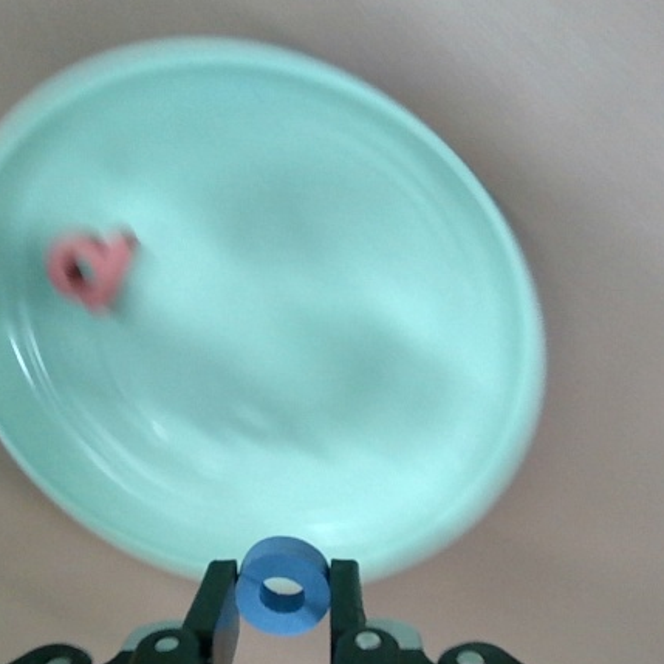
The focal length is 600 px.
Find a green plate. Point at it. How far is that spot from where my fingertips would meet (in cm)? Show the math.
Where the fingertips would meet: at (281, 594), depth: about 16.4 cm
Green plate: at (468, 251), depth: about 18.5 cm
Forward = object depth - fingertip depth = 18.5 - 16.4 = 2.1 cm
Right of the fingertips: about 5.6 cm
Down from the fingertips: about -9.8 cm
Straight-line distance = sqrt(forward^2 + right^2 + down^2) = sqrt(2.1^2 + 5.6^2 + (-9.8)^2) = 11.5 cm
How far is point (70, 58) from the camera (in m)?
0.183
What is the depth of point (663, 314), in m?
0.201
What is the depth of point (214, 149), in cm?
18.8
